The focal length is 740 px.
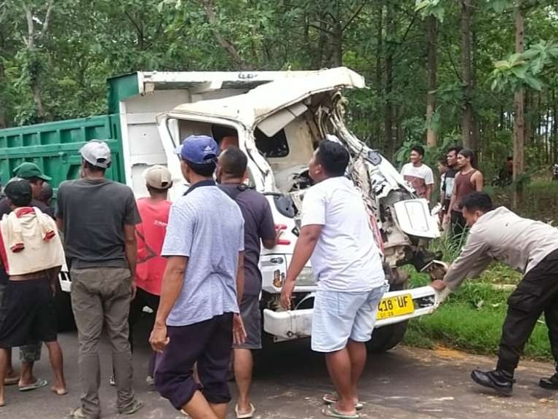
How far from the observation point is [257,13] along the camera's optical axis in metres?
10.7

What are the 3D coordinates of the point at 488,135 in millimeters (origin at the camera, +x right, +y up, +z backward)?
(6091, 2157, -21421)

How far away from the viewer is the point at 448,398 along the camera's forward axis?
5053mm

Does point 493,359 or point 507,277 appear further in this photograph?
point 507,277

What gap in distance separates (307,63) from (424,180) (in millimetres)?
4577

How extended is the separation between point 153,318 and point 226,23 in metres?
5.13

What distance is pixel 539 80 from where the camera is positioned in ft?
23.9

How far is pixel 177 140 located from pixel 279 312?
188 cm

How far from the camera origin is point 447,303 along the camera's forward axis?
7.08 metres

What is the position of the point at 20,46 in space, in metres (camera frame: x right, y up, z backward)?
(-6.25, 3.94, -18.13)

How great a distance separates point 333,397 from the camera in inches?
197

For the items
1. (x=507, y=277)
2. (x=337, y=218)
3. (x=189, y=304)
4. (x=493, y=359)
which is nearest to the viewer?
(x=189, y=304)

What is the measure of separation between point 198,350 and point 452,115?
781cm

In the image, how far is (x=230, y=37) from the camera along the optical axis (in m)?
11.0

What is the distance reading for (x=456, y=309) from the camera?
683 cm

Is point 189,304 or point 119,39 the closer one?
point 189,304

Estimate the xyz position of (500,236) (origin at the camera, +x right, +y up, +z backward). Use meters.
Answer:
(1.53, -0.19, -5.09)

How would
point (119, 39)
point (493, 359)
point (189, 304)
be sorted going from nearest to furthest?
point (189, 304)
point (493, 359)
point (119, 39)

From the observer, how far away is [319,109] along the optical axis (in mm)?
6317

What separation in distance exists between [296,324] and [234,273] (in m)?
1.25

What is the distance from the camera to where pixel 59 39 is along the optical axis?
1530 cm

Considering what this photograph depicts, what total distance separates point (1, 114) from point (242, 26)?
26.7 ft

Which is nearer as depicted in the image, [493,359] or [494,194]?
[493,359]
